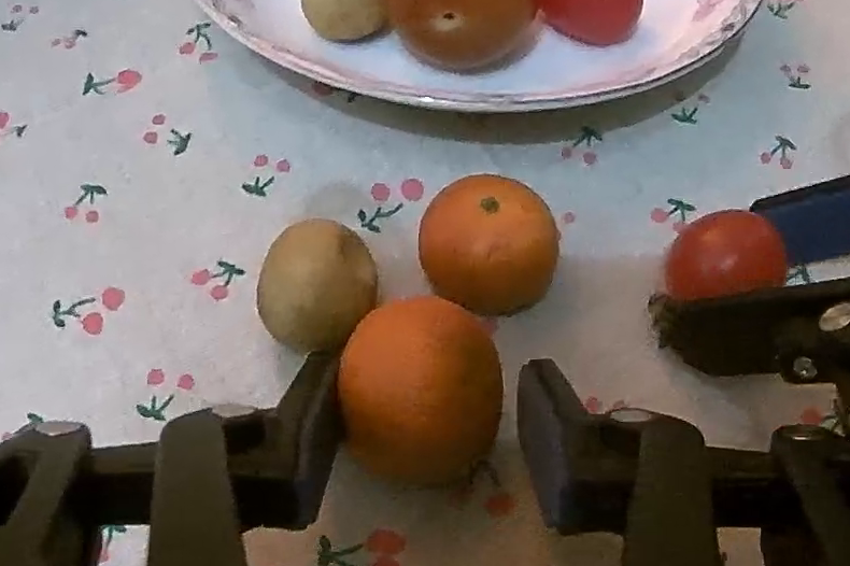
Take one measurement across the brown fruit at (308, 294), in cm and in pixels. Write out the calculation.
Actual size: about 2.9 cm
Edges: (274, 339), (356, 233)
Size in the image = sqrt((356 - 274)^2 + (339 - 233)^2) = 134 px
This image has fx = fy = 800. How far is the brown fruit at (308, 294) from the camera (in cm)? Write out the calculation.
Depth = focal length * actual size / size in the image = 800 * 2.9 / 134 = 17.3 cm
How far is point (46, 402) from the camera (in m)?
0.165
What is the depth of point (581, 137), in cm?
21.5
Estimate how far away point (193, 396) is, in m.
0.169
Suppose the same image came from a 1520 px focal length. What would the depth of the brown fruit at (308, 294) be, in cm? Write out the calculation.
Depth = focal length * actual size / size in the image = 1520 * 2.9 / 134 = 32.9 cm
